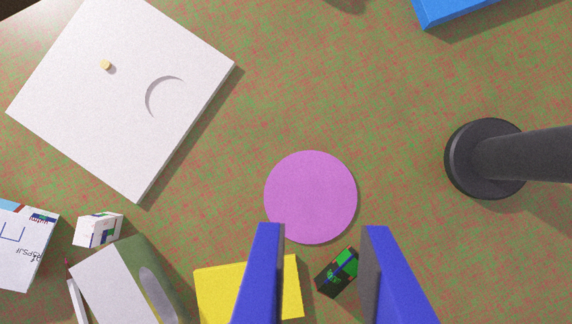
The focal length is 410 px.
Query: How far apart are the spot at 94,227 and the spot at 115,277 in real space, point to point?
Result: Around 5 cm.
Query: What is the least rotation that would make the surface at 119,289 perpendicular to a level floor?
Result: Around 90 degrees.
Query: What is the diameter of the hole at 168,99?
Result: Around 5 cm.
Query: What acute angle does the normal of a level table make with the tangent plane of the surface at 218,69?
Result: Around 90 degrees.
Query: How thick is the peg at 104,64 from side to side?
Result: Around 1 cm.
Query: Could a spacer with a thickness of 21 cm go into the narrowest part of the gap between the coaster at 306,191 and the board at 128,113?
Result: No.
